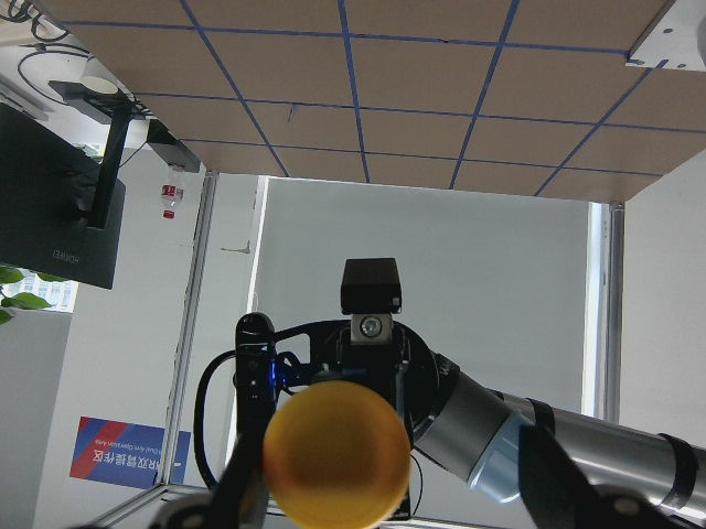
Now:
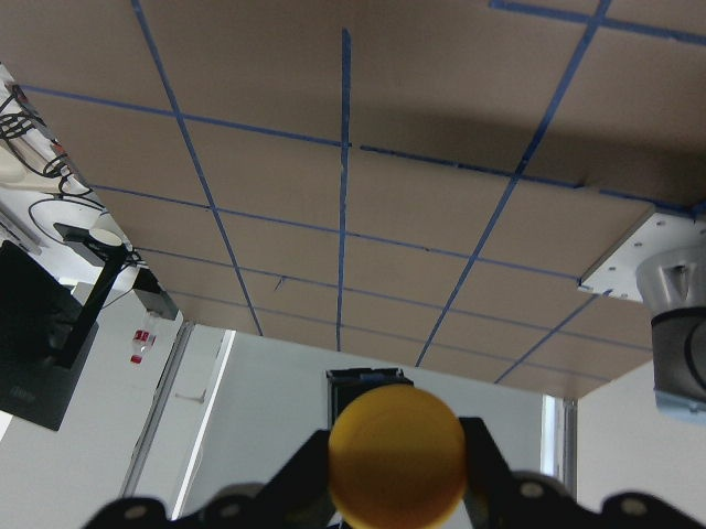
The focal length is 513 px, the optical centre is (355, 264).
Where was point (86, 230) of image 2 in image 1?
[81, 84]
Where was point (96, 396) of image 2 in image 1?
[148, 258]
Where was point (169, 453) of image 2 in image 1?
[226, 302]
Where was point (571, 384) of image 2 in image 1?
[619, 185]
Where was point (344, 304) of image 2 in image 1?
[365, 127]
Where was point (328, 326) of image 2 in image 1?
[352, 156]
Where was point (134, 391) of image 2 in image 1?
[182, 250]
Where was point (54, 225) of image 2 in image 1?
[49, 84]
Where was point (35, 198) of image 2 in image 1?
[20, 55]
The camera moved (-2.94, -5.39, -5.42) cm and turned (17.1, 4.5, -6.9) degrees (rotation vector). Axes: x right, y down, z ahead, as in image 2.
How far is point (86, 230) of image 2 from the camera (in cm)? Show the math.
Same point in image 1: (81, 84)
Lens distortion: small
With the camera's turn undone = (81, 84) rotated by (-17.1, -4.5, 6.9) degrees = (62, 207)
Parallax in x = 62 - 86 = -24 px
Pixels from centre = 62 - 355 = -293 px
Depth = (focal length * move right - pixels from centre * move ahead) / parallax = (513 * (-2.94) - (-293) * (-5.42)) / (-24) = (-1508.22 - 1588.06) / (-24) = -3096.28 / (-24) = 129.0 cm
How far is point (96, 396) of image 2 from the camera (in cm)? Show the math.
Same point in image 1: (148, 258)
Lens distortion: small
With the camera's turn undone = (148, 258) rotated by (-17.1, -4.5, 6.9) degrees = (84, 388)
Parallax in x = 84 - 96 = -12 px
Pixels from centre = 84 - 355 = -271 px
Depth = (focal length * move right - pixels from centre * move ahead) / parallax = (513 * (-2.94) - (-271) * (-5.42)) / (-12) = (-1508.22 - 1468.82) / (-12) = -2977.04 / (-12) = 248.1 cm
